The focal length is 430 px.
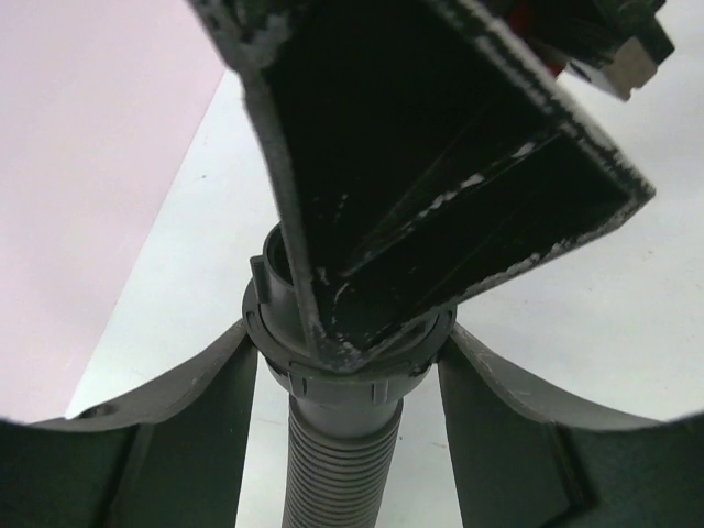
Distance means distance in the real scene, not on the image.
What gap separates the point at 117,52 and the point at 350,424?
22.57 inches

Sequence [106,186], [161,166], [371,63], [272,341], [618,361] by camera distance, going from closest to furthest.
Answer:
[371,63] → [272,341] → [618,361] → [106,186] → [161,166]

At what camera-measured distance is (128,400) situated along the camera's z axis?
0.082 m

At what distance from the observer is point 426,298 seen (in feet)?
0.298

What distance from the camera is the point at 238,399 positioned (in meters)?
0.115

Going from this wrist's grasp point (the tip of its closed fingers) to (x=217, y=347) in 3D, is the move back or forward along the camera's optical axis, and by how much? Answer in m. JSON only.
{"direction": "back", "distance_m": 0.035}

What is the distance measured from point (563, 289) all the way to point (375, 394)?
0.714 ft

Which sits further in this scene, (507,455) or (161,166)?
(161,166)

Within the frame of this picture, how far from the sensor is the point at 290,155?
7.0cm

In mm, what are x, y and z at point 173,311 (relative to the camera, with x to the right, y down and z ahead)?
(-209, 51, 489)

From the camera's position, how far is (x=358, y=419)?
13.5cm

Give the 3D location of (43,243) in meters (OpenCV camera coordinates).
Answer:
(-0.353, -0.027, 0.481)

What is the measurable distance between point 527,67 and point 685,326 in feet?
0.841

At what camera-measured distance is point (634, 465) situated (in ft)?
0.160

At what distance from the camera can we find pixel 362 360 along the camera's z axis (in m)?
0.109

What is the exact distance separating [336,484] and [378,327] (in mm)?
76

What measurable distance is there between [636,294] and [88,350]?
0.585 m

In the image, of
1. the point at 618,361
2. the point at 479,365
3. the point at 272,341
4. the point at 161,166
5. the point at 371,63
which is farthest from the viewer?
the point at 161,166

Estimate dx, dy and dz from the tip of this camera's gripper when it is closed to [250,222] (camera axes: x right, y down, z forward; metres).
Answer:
(-0.117, -0.068, 0.334)

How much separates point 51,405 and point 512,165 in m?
0.613

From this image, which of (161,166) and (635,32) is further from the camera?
(161,166)

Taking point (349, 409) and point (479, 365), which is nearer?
point (479, 365)

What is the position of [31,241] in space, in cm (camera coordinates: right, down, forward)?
(-36.0, -2.9, 47.2)

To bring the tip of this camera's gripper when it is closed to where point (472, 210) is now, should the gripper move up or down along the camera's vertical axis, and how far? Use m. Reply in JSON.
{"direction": "up", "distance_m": 0.028}

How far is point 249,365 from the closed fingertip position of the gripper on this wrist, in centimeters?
3.8

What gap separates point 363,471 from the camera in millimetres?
144

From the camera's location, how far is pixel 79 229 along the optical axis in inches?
20.10
